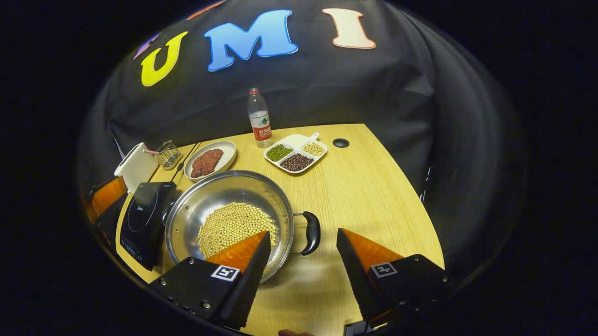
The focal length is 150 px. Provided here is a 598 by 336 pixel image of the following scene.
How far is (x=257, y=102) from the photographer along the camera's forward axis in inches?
15.34

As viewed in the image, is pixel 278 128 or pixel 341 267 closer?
pixel 341 267

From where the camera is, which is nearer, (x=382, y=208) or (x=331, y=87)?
(x=382, y=208)

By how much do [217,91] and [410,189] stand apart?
2.466ft

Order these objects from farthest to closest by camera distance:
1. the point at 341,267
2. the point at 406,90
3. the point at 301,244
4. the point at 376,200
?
the point at 406,90 → the point at 376,200 → the point at 301,244 → the point at 341,267

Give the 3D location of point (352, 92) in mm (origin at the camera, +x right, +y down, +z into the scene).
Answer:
(203, -344, 474)

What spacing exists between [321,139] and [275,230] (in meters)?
0.373

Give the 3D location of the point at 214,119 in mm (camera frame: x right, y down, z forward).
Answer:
(-371, -260, 540)

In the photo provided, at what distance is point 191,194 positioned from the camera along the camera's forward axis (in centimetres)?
27.7

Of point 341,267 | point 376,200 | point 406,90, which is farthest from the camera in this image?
point 406,90

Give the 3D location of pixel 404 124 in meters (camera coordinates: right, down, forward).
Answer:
(0.462, -0.237, 0.510)

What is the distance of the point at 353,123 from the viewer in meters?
0.581

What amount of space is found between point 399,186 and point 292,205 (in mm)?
270

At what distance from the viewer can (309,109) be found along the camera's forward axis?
1.769ft

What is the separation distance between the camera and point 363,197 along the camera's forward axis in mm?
309

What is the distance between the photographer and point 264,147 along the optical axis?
501 mm

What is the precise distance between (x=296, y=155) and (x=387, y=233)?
0.327 metres

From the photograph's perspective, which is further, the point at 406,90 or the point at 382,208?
the point at 406,90

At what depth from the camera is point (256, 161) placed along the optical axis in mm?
455

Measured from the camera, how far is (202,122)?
54.0 centimetres

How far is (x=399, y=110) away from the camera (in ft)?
1.585

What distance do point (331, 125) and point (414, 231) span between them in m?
0.525

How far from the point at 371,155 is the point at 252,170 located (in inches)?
14.23
